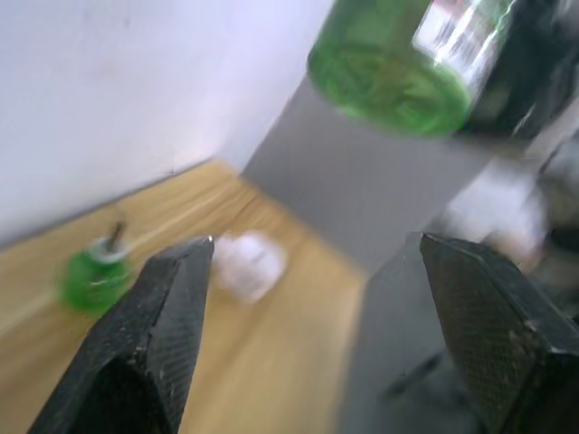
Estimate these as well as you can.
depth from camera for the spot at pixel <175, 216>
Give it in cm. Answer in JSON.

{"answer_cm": 37.5}

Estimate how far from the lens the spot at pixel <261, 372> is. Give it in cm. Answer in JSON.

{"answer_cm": 29.3}

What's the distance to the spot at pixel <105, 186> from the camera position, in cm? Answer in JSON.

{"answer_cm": 30.9}

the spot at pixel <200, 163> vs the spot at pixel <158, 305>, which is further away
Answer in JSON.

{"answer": "spot at pixel <200, 163>"}

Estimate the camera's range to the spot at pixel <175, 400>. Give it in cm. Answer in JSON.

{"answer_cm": 6.6}

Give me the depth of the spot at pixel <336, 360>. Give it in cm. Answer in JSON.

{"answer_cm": 34.5}

